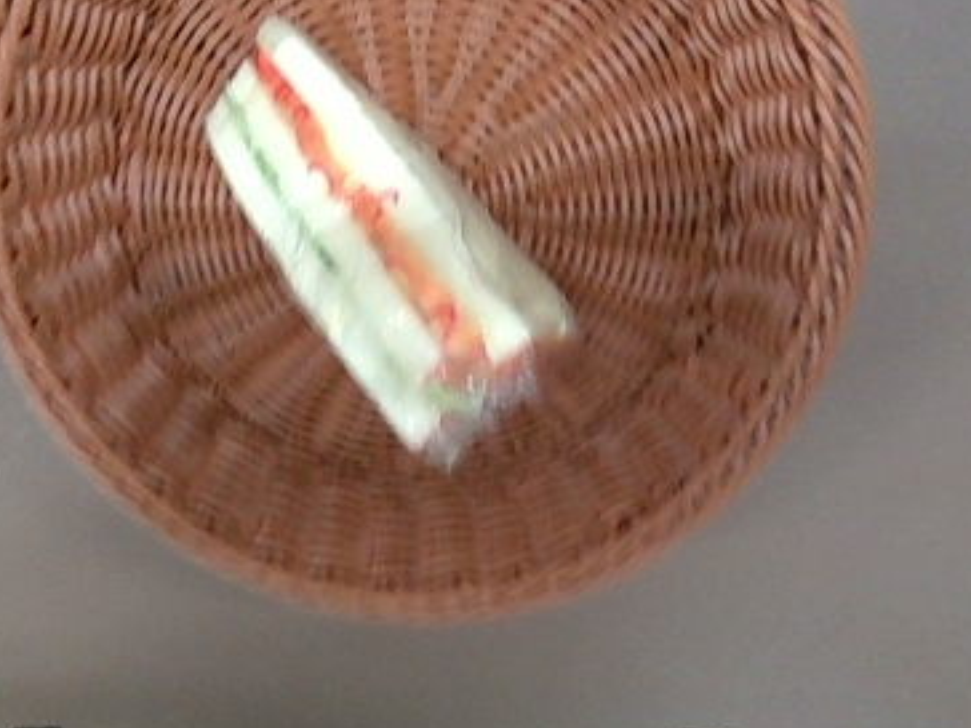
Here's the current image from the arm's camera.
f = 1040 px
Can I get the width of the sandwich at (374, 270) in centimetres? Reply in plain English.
Measured across, the sandwich at (374, 270) comes to 5.7 cm.

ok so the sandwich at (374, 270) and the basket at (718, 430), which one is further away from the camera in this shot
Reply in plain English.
Comparing the basket at (718, 430) and the sandwich at (374, 270), the more distant object is the basket.

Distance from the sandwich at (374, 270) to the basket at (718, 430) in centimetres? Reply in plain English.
The real-world distance between the basket at (718, 430) and the sandwich at (374, 270) is approximately 14.7 cm.

